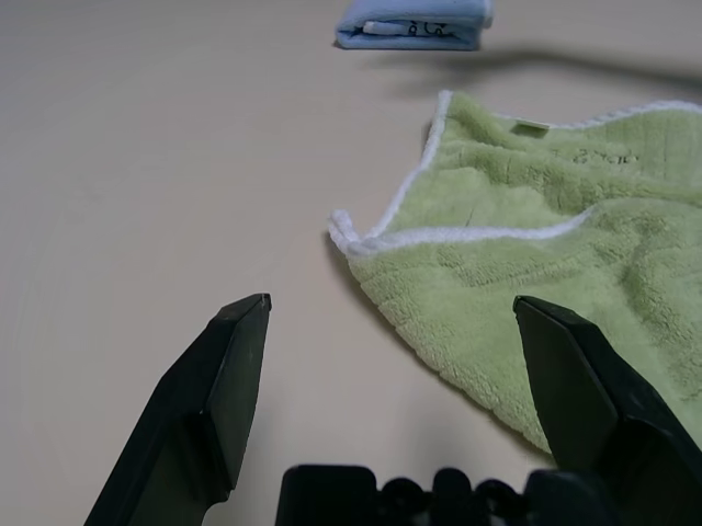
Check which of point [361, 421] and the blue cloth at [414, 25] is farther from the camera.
the blue cloth at [414, 25]
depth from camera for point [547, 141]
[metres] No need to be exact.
0.35 metres
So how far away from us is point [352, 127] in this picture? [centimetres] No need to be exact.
39 centimetres
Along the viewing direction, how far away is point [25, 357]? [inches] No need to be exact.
9 inches
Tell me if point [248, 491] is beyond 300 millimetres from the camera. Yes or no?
no
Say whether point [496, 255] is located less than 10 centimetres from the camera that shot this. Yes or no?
no
